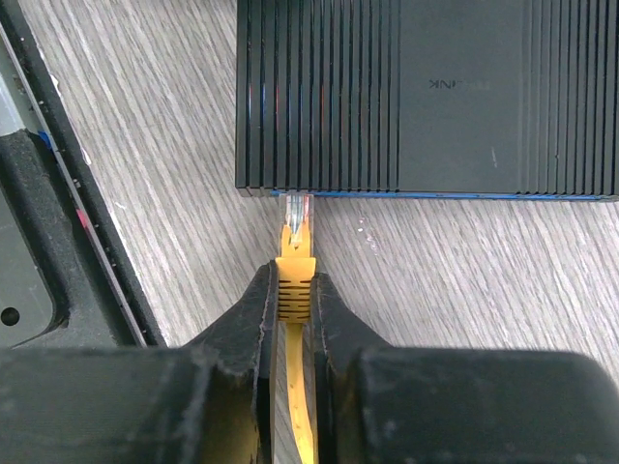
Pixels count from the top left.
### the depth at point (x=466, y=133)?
4.8 in

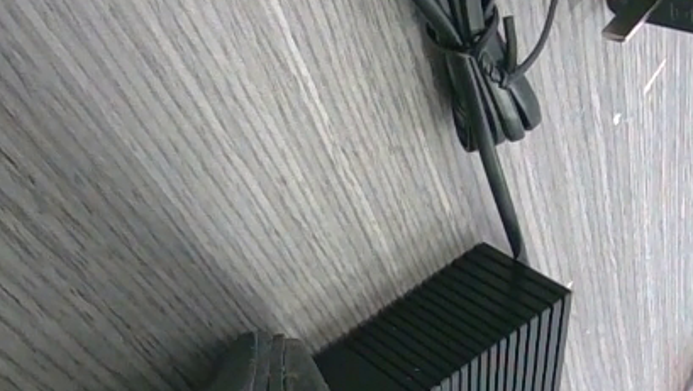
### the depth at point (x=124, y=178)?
4.4 in

